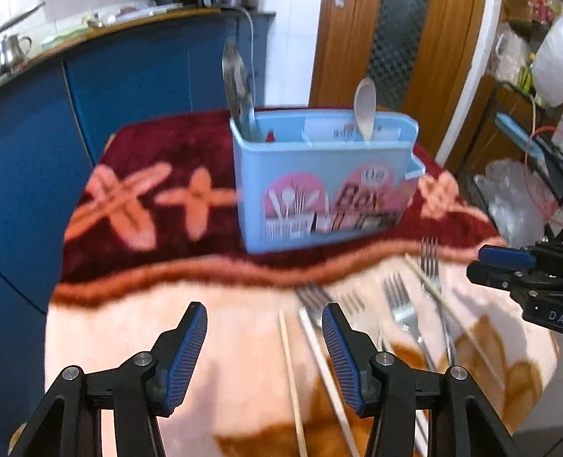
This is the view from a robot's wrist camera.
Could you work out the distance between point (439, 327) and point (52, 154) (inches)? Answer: 29.5
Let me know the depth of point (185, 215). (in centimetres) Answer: 26.3
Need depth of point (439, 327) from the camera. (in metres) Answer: 0.201
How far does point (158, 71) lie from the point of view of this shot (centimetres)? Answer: 64.1
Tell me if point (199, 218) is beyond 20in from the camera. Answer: No.
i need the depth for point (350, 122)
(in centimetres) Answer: 23.4
